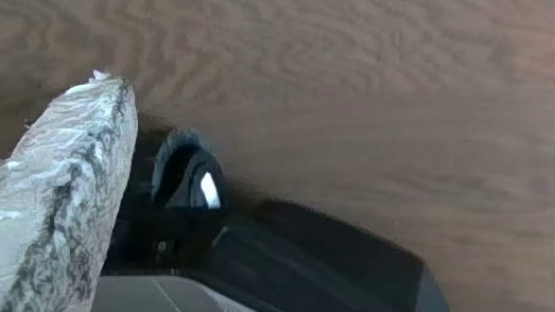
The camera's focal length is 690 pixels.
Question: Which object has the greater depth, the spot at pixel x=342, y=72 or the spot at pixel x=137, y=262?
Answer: the spot at pixel x=342, y=72

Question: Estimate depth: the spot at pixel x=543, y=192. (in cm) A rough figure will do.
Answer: about 63 cm

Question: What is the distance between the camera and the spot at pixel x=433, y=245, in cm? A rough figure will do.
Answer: about 70 cm

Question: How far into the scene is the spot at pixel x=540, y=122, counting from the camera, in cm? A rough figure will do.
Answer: about 59 cm

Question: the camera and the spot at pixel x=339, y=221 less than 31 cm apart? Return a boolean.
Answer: false

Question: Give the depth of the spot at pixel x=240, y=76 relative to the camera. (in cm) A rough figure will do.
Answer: about 66 cm

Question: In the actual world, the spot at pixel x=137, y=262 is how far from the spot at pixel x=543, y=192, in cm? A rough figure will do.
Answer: about 38 cm

